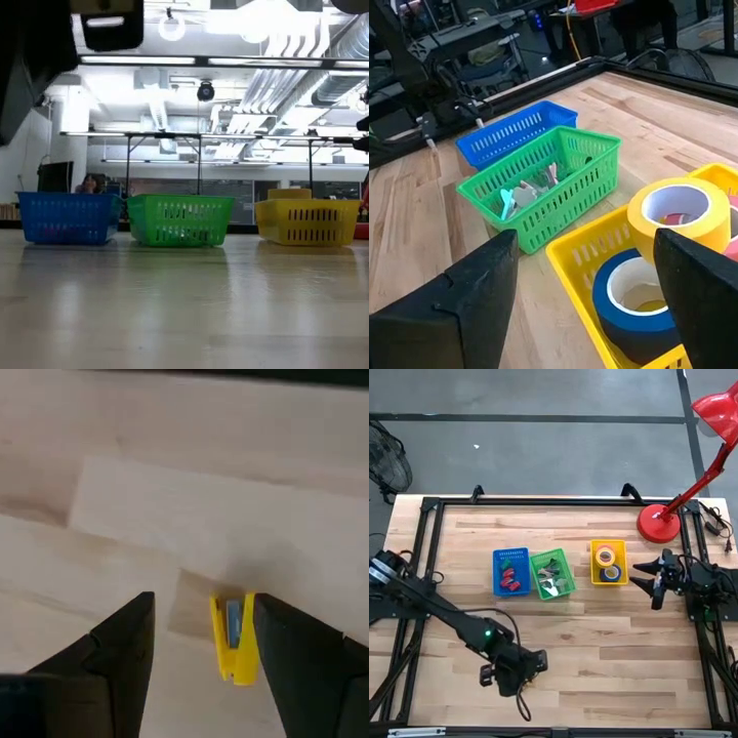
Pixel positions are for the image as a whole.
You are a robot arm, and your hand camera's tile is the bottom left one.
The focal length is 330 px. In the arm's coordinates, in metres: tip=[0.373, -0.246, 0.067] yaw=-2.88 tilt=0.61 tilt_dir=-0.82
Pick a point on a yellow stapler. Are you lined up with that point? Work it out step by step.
Yellow stapler: at (235, 637)
Spot straight below the gripper: (231, 615)
Error right in the image ≈ 0.002 m
Error up in the image ≈ -0.010 m
Image right, in the arm's axes = (cos(yaw), sin(yaw)) = (cos(-2.88), sin(-2.88)) = (-0.966, -0.259)
Image up, in the arm's axes = (-sin(yaw), cos(yaw)) = (0.259, -0.966)
Move = error right · image right + error up · image up = 0.002 · (-0.966, -0.259) + (-0.010) · (0.259, -0.966) = (-0.005, 0.009) m
Target = tip + move = (0.373, -0.246) + (-0.005, 0.009) = (0.368, -0.237) m
Length of the move = √((-0.005)² + 0.009²) = 0.010 m
Lined up (within 0.02 m)? 0.010 < 0.02, so yes
